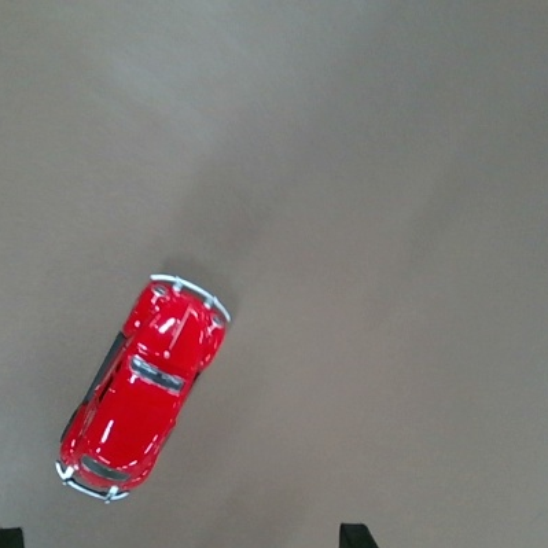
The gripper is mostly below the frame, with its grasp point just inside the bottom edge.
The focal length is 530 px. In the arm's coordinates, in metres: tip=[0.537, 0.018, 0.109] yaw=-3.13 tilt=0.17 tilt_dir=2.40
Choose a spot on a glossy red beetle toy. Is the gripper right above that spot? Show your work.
Glossy red beetle toy: at (114, 436)
Where the gripper would land: (172, 432)
Error right in the picture ~ -0.026 m
Error up in the picture ~ 0.000 m
Picture right, in the arm's axes = (cos(yaw), sin(yaw)) = (cos(-3.13), sin(-3.13)) = (-1.000, -0.012)
Picture up, in the arm's axes = (-sin(yaw), cos(yaw)) = (0.012, -1.000)
Move = error right * picture right + error up * picture up = -0.026 * (-1.000, -0.012) + 0.000 * (0.012, -1.000) = (0.026, 0.000) m
Target = tip + move = (0.537, 0.018) + (0.026, 0.000) = (0.563, 0.018) m
Distance to move = sqrt(0.026**2 + 0.000**2) = 0.026 m
Lined up (within 0.02 m)? 0.026 >= 0.02, so no
